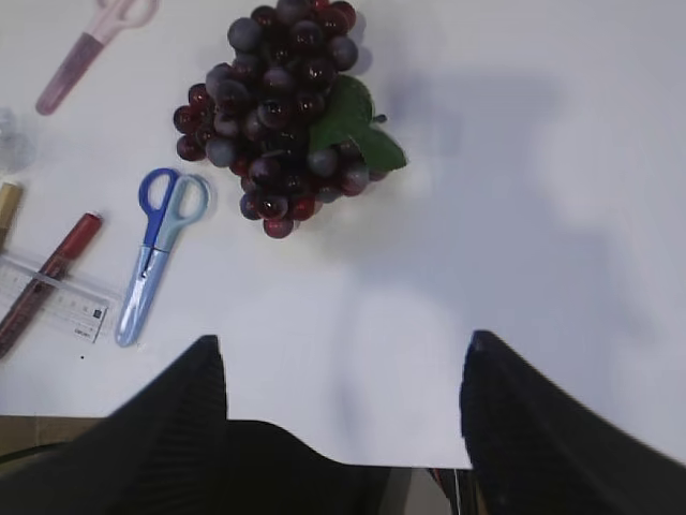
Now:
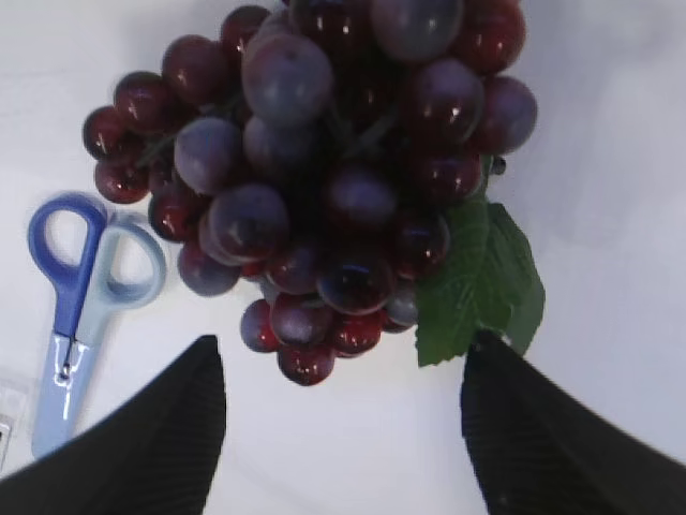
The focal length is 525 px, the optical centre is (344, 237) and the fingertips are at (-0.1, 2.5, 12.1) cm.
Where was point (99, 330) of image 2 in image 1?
[168, 240]
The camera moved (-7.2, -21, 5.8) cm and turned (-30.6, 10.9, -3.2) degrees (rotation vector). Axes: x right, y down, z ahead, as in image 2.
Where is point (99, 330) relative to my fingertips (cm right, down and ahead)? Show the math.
In image 1: (168, 240)
Lens distortion: small
With the camera's turn undone = (168, 240) rotated by (30.6, -10.9, 3.2) degrees = (11, -104)
Shift in y = -104 − 330 = -434 px
Pixels from centre = -104 − 237 = -341 px
Depth = (focal length × move down − pixels from centre × move ahead) / shift = (525 × (-21) − (-341) × 5.8) / (-434) = (-11025 − (-1977.8)) / (-434) = -9047.2 / (-434) = 20.8 cm
Right of the camera = (x − centre x) × depth / focal length = (99 − 344) × 20.8 / 525 = -9.7 cm
Down from the camera = (y − centre y) × depth / focal length = (330 − 237) × 20.8 / 525 = 3.7 cm
Offset = (right, down, depth) − fingertips = (-9.7, 3.7, 20.8) − (-0.1, 2.5, 12.1) = (-9.6, 1.2, 8.7) cm
Between the fingers? no
